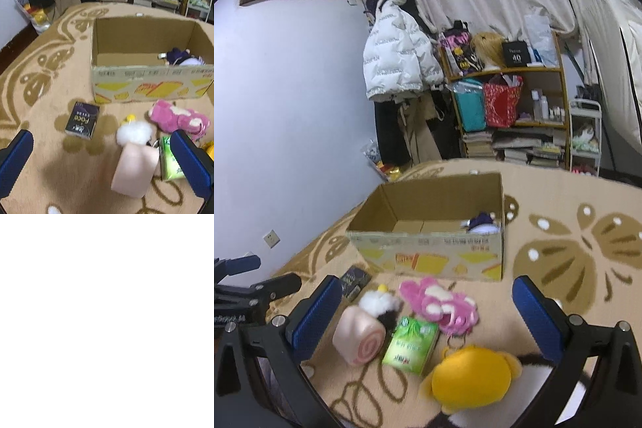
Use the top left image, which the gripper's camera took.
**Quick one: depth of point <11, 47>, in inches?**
42.1 inches

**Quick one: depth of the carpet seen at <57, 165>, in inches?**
10.1 inches

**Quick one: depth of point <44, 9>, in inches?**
38.8 inches

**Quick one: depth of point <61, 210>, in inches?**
8.6 inches

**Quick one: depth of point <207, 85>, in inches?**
11.2 inches

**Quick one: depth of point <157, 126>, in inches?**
11.7 inches

